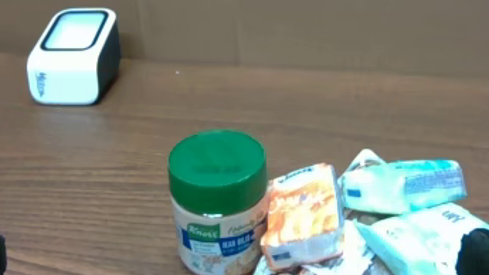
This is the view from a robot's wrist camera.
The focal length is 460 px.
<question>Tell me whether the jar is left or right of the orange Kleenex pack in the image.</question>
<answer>left</answer>
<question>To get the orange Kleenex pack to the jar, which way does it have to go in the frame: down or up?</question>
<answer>up</answer>
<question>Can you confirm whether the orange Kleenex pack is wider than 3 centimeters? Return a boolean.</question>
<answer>true</answer>
